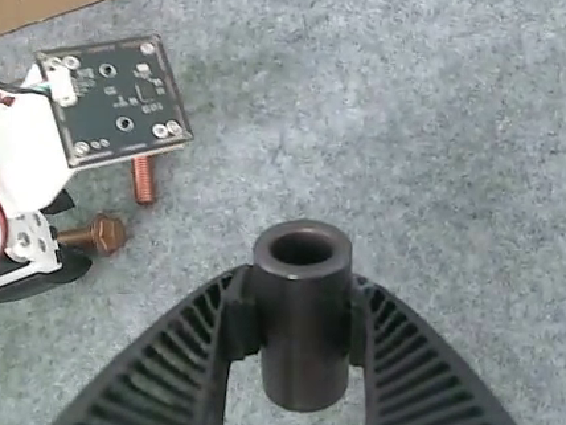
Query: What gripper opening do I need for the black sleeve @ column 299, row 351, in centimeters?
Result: 1.9
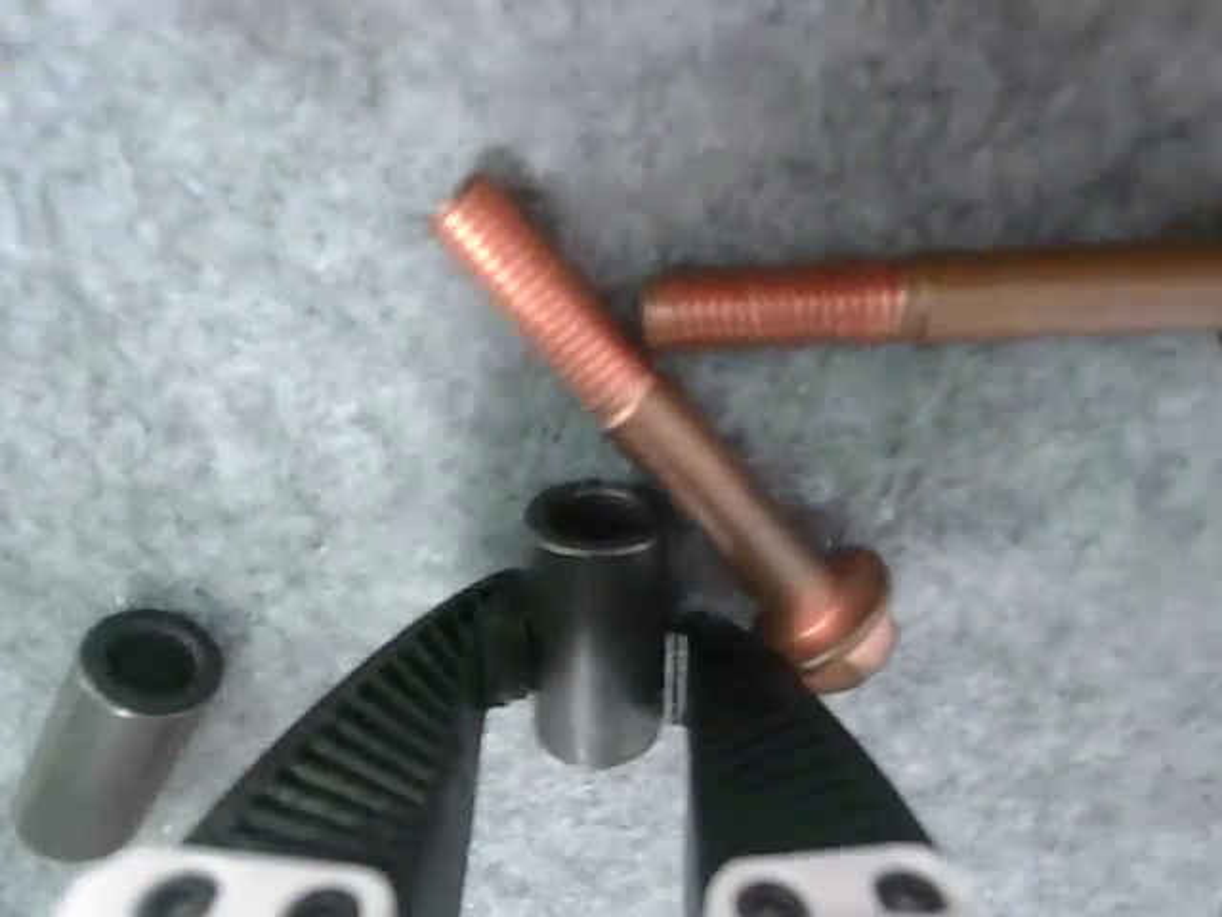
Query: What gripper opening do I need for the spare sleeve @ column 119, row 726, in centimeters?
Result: 1.8
